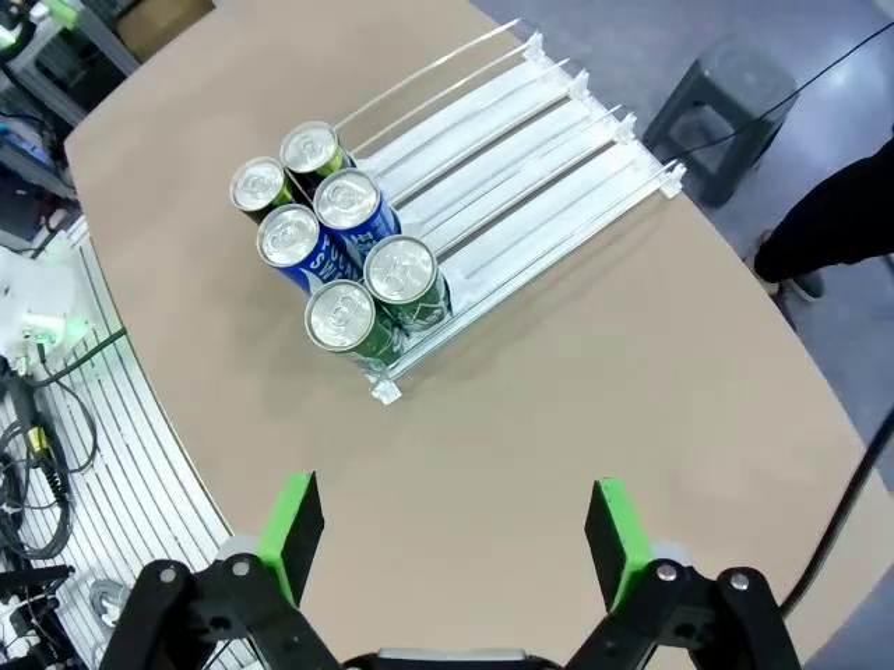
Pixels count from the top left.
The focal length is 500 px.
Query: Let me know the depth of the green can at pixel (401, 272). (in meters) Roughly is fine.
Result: Approximately 0.35 meters.
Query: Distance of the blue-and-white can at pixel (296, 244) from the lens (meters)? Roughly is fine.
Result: Approximately 0.36 meters.
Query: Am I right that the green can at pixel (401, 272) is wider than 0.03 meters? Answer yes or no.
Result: Yes.
